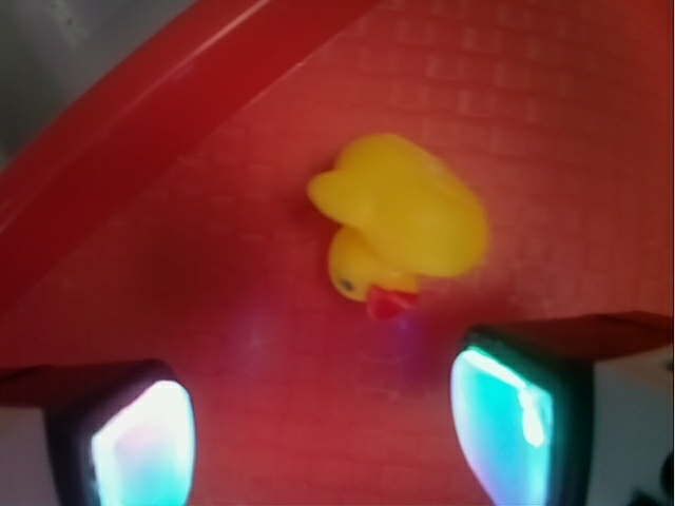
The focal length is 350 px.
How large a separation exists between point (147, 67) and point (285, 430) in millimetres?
85

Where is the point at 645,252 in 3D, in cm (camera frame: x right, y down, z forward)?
(8.3, -0.1, 8.1)

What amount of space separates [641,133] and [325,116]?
0.270 ft

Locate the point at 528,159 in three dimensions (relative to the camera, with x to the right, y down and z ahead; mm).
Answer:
(50, -24, 81)

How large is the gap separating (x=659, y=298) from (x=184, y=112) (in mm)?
125

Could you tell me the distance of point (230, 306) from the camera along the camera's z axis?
3.24 inches

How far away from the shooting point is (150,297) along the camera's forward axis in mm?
83

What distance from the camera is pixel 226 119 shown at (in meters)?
0.082

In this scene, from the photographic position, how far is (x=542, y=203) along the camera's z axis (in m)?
0.081

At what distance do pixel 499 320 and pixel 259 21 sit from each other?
0.085 m

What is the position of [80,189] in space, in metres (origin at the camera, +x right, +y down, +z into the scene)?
(-0.052, -0.015, 0.072)

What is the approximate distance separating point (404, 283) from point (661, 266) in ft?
0.229

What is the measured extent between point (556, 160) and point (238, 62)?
78mm

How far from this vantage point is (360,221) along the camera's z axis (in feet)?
0.238

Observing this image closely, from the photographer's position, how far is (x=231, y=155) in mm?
82

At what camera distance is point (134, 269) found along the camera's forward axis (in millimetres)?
83

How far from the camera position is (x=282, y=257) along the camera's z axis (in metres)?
0.082

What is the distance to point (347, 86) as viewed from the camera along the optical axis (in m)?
0.082
